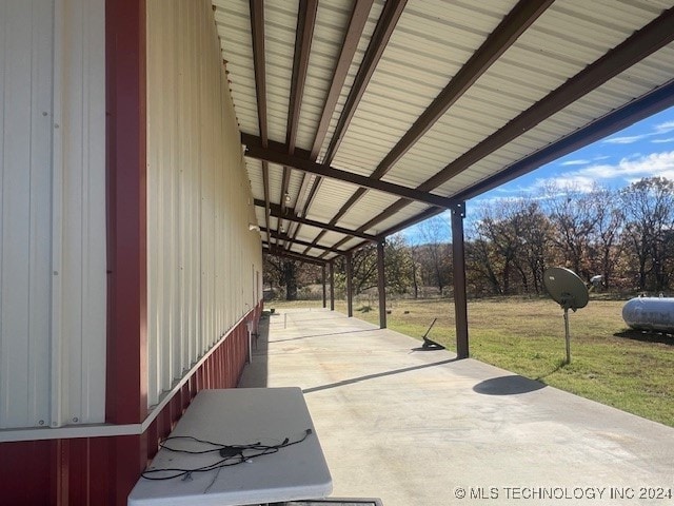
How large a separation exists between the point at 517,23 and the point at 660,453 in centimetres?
375

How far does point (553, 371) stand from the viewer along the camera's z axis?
8320 mm

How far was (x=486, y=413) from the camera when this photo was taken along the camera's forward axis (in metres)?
5.55

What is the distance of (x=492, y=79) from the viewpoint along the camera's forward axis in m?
4.62

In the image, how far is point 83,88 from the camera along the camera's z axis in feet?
5.84

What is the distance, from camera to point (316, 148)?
7516 millimetres

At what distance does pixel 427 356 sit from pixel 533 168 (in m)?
4.80

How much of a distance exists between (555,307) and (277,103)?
80.0 feet

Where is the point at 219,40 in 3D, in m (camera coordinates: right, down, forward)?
(-1.25, -2.26, 5.09)

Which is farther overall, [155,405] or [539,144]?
[539,144]

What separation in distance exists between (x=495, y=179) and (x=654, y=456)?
479cm

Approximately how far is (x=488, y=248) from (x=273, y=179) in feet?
122

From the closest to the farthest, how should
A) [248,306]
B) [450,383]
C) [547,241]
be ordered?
1. [450,383]
2. [248,306]
3. [547,241]

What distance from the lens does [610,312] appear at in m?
20.9

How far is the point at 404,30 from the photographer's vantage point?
13.4 feet

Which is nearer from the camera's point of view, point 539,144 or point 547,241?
point 539,144

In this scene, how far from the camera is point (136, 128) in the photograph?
70.4 inches

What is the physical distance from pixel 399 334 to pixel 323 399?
8.31 meters

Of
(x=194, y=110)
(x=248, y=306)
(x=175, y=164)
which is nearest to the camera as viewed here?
(x=175, y=164)

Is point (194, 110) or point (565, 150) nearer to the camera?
point (194, 110)

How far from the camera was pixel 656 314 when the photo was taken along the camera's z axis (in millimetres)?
12555

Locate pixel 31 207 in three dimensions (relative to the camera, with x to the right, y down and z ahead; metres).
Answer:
(-1.10, -0.16, 1.71)

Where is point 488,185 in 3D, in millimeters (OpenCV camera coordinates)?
(2570, -1155, 8117)
